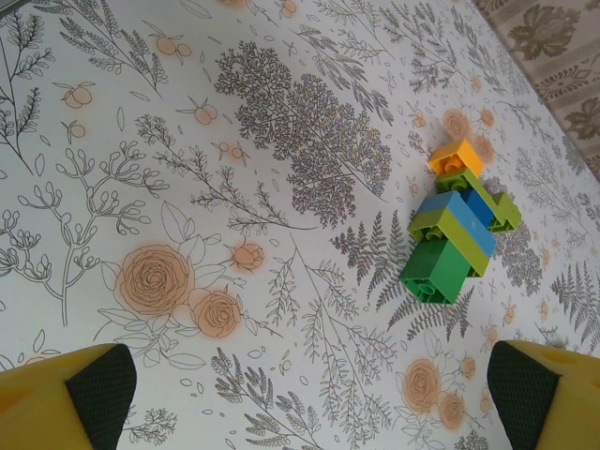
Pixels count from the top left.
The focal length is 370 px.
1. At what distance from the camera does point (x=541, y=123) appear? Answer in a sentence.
Point (x=541, y=123) has a depth from the camera of 43.9 centimetres.
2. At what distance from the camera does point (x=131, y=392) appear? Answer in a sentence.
Point (x=131, y=392) has a depth from the camera of 9.4 centimetres.
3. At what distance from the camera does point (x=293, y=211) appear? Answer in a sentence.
Point (x=293, y=211) has a depth from the camera of 25.2 centimetres.
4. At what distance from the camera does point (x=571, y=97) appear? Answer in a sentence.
Point (x=571, y=97) has a depth from the camera of 46.8 centimetres.
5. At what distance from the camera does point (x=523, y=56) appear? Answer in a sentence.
Point (x=523, y=56) has a depth from the camera of 45.9 centimetres.
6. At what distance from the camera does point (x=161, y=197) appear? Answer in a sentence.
Point (x=161, y=197) has a depth from the camera of 21.0 centimetres.
